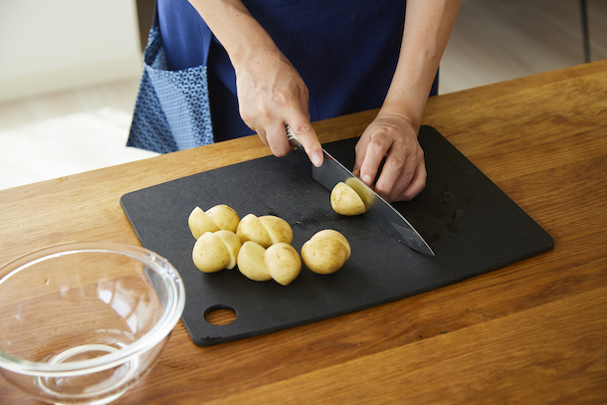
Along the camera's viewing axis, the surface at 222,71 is 45.5 inches out.
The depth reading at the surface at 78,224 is 35.5 inches.
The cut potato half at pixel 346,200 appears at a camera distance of 35.2 inches.
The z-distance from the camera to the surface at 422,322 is 30.9 inches.
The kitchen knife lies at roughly 35.3 inches from the camera.
